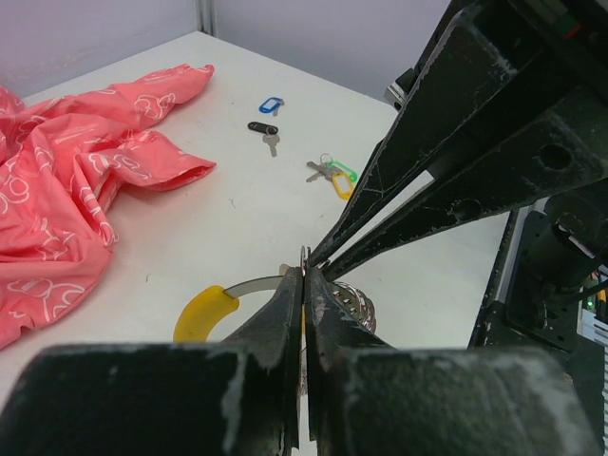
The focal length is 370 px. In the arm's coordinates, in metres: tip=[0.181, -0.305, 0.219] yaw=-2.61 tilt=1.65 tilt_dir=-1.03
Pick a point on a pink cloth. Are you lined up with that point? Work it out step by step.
Pink cloth: at (66, 190)
Spot straight below the gripper: (280, 429)
Gap right in the picture ≈ -0.222 m
Gap up in the picture ≈ 0.190 m
Picture right, in the arm's axes = (cos(yaw), sin(yaw)) = (cos(-2.61), sin(-2.61)) = (-0.862, -0.507)
Picture up, in the arm's axes = (-sin(yaw), cos(yaw)) = (0.507, -0.862)
Move = gap right · picture right + gap up · picture up = -0.222 · (-0.862, -0.507) + 0.190 · (0.507, -0.862) = (0.288, -0.051) m
New position = tip + move = (0.181, -0.305) + (0.288, -0.051) = (0.469, -0.356) m
Distance to move = √(0.288² + (-0.051)²) = 0.292 m
Lined up (within 0.02 m)? 0.292 ≥ 0.02, so no
